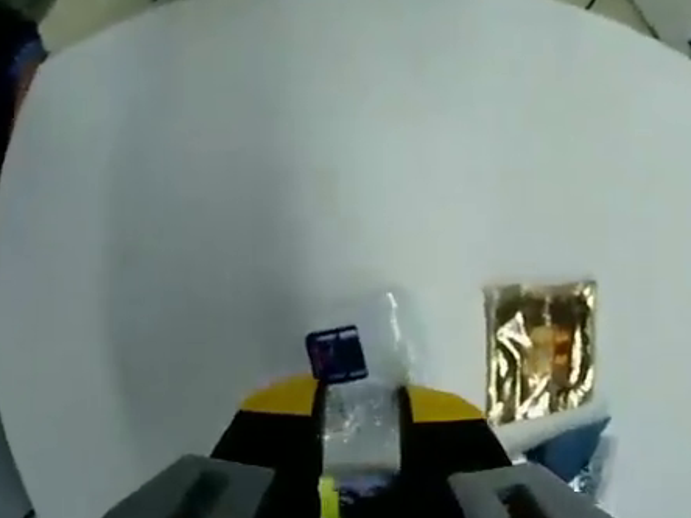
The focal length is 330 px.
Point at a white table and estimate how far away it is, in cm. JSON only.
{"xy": [307, 156], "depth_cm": 14.2}
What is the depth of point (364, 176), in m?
0.141
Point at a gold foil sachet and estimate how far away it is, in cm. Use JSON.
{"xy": [540, 346], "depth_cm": 12.7}
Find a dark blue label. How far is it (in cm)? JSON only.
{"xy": [338, 352], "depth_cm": 11.9}
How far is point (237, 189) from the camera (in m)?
0.138
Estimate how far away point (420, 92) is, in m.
0.152
